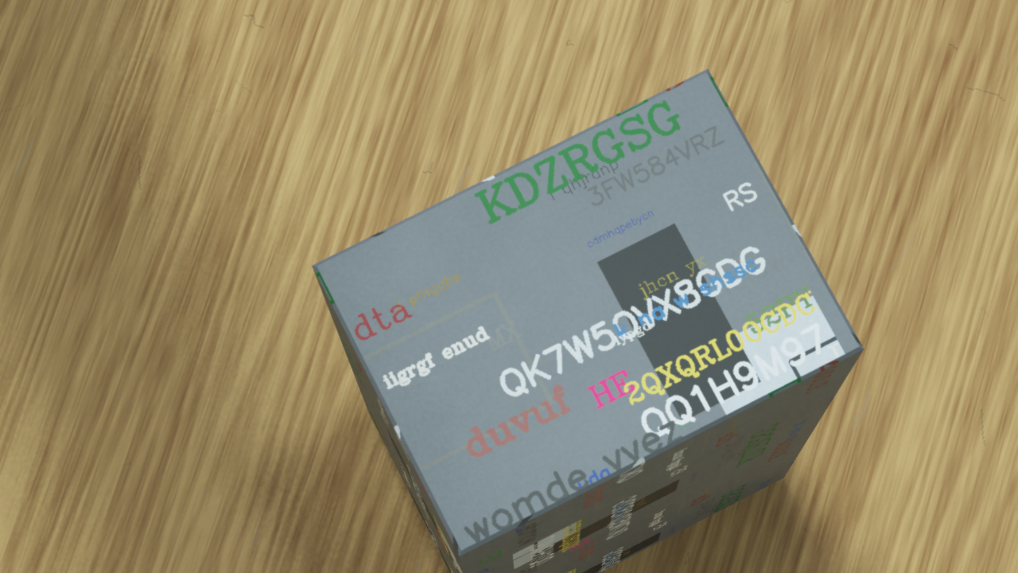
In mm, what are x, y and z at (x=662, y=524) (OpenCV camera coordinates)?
(38, 59, 620)

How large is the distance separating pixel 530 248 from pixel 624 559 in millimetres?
177

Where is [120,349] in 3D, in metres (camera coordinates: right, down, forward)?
(-0.105, 0.017, 0.672)

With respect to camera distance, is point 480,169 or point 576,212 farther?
point 480,169

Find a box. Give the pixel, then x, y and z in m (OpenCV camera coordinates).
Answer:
(593, 341), at (0.017, 0.011, 0.496)

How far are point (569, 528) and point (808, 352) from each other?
0.07 metres

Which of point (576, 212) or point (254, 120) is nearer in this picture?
point (576, 212)

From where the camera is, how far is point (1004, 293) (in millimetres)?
672

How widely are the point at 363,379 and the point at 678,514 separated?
111 mm

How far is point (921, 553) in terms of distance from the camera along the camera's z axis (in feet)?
2.15

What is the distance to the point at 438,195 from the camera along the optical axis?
0.68 meters

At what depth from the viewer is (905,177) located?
0.68 metres

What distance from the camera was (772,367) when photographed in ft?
1.62

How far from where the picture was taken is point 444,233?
50.1 cm

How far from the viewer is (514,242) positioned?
50.1cm

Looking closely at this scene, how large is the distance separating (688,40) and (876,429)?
0.12 meters

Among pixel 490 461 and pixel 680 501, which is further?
pixel 680 501

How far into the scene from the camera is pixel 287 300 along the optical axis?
0.67 meters
